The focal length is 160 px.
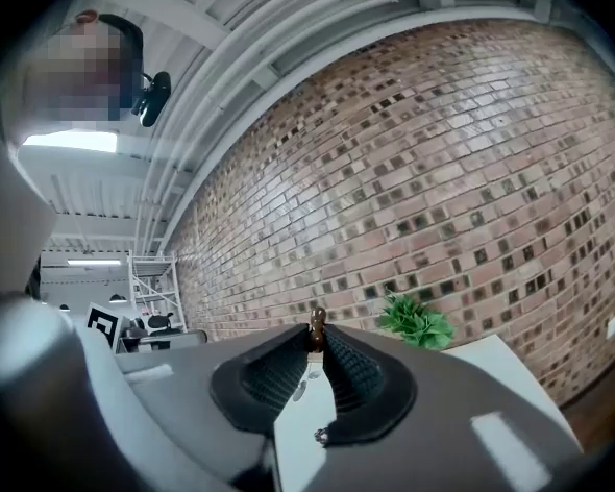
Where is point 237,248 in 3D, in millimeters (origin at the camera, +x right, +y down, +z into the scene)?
(-464, 16, 997)

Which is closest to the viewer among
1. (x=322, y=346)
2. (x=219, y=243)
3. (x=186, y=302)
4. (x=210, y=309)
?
(x=322, y=346)

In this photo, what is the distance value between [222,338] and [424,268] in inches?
58.33

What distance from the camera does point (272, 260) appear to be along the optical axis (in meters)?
0.81

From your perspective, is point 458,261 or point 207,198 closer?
point 458,261

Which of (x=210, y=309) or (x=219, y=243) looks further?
(x=210, y=309)

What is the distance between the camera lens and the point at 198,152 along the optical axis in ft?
4.71

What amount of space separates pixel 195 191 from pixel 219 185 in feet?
2.00

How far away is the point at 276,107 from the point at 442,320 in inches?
55.47

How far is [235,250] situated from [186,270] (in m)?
1.16

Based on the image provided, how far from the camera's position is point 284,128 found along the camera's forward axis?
82.5 centimetres

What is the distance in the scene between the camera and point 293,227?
74.6 centimetres

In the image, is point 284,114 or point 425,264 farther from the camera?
point 284,114

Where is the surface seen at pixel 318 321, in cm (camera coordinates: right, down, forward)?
(0.7, 5.5, 10.6)

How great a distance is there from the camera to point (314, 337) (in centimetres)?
9.9

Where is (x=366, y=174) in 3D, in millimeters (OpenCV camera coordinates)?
(228, -282, 563)

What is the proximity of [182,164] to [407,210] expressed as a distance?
190.7cm

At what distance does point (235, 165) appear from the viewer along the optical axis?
3.553ft

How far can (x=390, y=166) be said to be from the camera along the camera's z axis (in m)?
0.51

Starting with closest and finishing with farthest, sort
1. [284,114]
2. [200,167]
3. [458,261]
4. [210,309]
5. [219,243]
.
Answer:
1. [458,261]
2. [284,114]
3. [219,243]
4. [210,309]
5. [200,167]

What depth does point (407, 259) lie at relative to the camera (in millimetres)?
478

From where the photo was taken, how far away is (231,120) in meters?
1.18

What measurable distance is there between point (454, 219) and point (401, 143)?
346mm
